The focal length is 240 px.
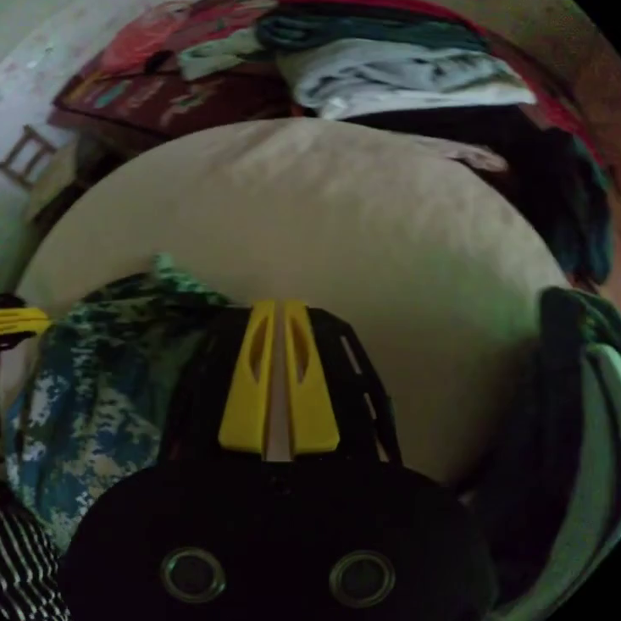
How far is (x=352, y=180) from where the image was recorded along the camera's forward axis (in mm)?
224

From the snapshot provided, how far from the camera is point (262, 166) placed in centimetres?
23.3

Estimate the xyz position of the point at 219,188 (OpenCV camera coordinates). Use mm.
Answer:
(-99, -137, 230)

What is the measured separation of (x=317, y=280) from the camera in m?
0.206

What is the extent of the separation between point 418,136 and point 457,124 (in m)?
0.073

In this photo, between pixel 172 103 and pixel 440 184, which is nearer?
pixel 440 184

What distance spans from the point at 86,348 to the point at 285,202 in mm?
280

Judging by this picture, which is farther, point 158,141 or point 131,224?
point 158,141

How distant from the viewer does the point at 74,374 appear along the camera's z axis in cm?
18.3

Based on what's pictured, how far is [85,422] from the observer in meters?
0.176

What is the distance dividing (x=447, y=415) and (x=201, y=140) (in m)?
0.423

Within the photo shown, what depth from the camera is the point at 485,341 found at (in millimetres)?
188

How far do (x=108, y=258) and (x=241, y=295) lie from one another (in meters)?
0.197

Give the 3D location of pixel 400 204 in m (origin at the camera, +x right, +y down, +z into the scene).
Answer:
(0.092, -0.104, 0.216)

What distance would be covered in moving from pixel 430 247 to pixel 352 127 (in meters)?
0.177

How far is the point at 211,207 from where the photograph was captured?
22.6cm

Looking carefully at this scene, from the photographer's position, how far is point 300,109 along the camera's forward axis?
0.263m

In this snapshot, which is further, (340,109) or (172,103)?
(172,103)

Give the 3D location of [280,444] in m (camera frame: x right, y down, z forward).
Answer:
(-0.023, 0.112, 0.180)

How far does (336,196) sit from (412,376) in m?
0.181

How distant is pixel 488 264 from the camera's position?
7.90 inches
